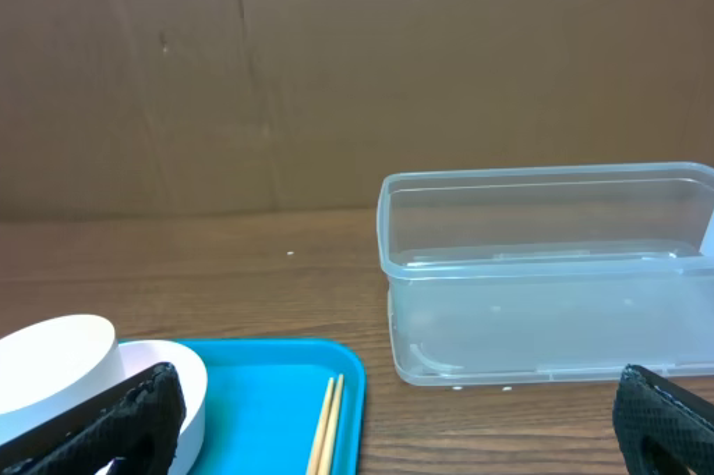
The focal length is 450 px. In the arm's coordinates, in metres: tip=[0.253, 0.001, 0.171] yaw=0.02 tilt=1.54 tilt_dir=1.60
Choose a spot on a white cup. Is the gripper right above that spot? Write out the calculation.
White cup: pixel (45, 368)
Going straight down, the gripper lands: below the image
Gap right in the image ≈ -0.195 m
Gap up in the image ≈ 0.109 m
Image right, in the arm's axes = (cos(yaw), sin(yaw)) = (cos(0.02), sin(0.02)) = (1.000, 0.020)
Image up, in the arm's axes = (-sin(yaw), cos(yaw)) = (-0.020, 1.000)
Move = gap right · image right + gap up · image up = -0.195 · (1.000, 0.020) + 0.109 · (-0.020, 1.000) = (-0.197, 0.105) m
Target = tip + move = (0.253, 0.001) + (-0.197, 0.105) = (0.056, 0.106) m
Length of the move = √((-0.197)² + 0.105²) = 0.223 m
Lined up (within 0.02 m)? 0.223 ≥ 0.02, so no
